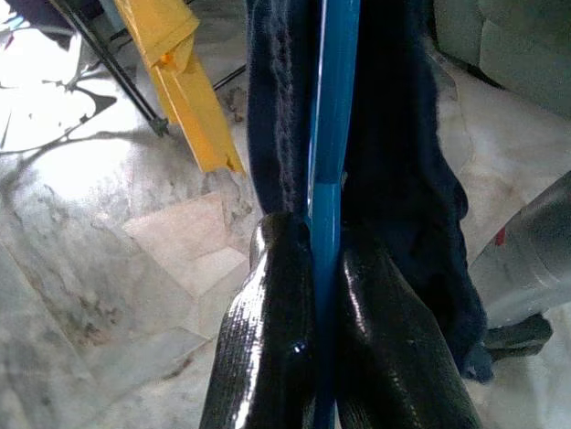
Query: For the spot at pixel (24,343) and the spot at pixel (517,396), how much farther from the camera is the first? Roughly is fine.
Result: About 295 mm.
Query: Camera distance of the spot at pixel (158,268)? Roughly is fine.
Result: About 1035 mm.
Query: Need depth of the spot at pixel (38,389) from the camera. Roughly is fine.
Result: About 940 mm.
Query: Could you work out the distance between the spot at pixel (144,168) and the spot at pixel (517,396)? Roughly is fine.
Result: About 1189 mm.
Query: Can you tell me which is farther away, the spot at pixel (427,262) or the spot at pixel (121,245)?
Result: The spot at pixel (121,245).
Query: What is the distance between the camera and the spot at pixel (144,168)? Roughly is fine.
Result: About 1258 mm.
